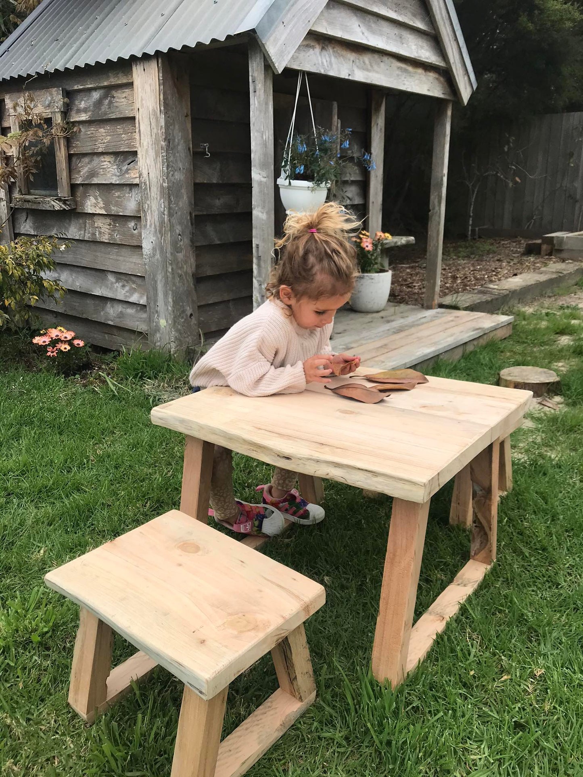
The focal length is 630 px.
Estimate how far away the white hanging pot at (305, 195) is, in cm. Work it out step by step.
Opposite edges: (279, 192), (327, 192)
Real size ≈ 31.5 cm
Size in pixels = 327 - 279 = 48 px
Depth = focal length * real size / size in pixels = 630 * 31.5 / 48 = 413.4 cm
